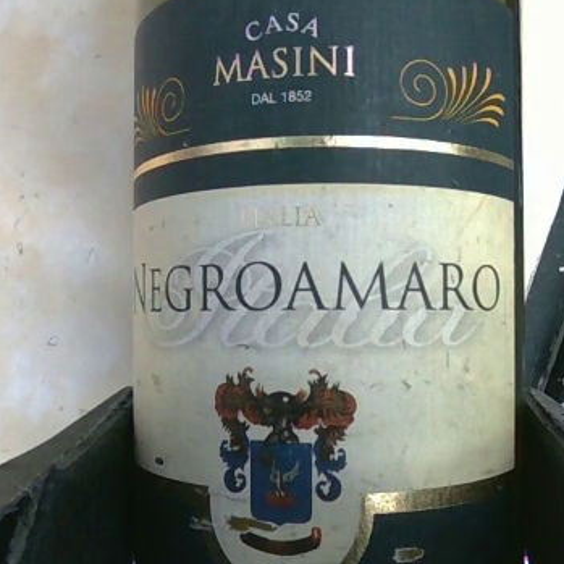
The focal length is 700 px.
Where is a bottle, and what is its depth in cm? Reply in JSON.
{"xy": [328, 189], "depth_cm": 10.1}
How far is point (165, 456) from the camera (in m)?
0.11
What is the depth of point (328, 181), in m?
0.10
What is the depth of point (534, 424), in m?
0.13
